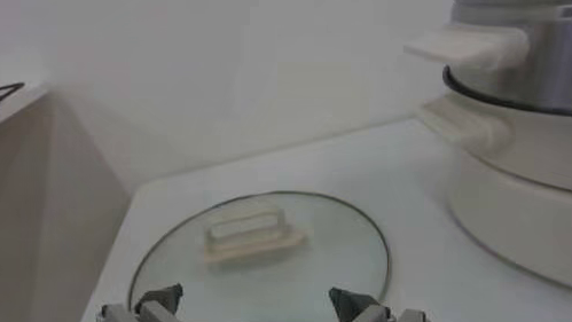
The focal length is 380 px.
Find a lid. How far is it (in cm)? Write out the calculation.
Position in the image: (257, 256)
Endpoints: (144, 257), (388, 261)
Size in the image = sqrt((388 - 144)^2 + (261 - 257)^2) = 244 px
True size ≈ 27.8 cm
Depth = focal length * true size / size in the image = 380 * 27.8 / 244 = 43.3 cm
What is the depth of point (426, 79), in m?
0.599
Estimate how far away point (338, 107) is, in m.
0.615
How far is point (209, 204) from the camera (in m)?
0.539
